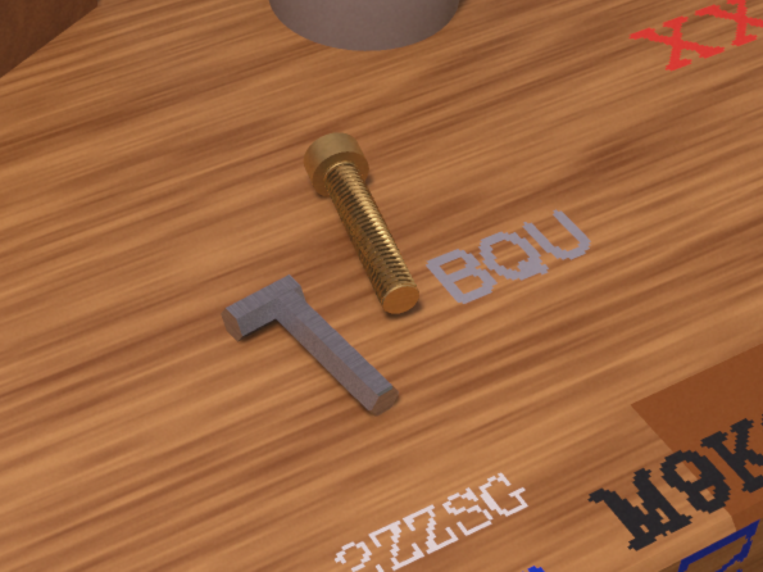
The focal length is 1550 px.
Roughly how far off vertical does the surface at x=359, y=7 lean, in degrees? 3
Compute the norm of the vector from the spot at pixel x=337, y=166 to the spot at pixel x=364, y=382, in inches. 2.2
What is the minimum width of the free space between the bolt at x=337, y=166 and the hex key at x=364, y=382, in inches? 0.4
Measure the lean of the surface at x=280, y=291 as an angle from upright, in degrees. 90
